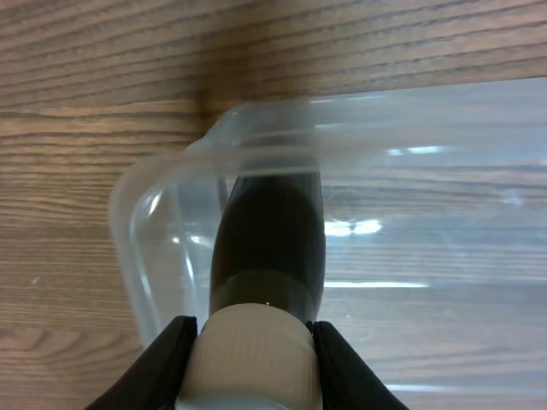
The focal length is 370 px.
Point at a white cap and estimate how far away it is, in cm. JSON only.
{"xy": [252, 365], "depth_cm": 7.0}
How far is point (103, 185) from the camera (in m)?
0.21
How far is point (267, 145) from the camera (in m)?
0.19
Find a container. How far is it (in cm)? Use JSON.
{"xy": [465, 169], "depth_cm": 18.4}
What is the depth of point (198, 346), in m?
0.08
